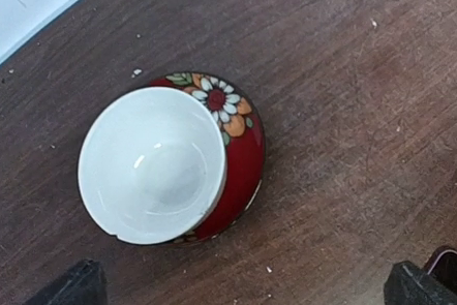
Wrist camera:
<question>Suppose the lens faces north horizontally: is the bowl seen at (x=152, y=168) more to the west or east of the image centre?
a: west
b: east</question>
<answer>a</answer>
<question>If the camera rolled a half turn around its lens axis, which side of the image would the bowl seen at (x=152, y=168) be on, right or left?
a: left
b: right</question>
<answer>b</answer>
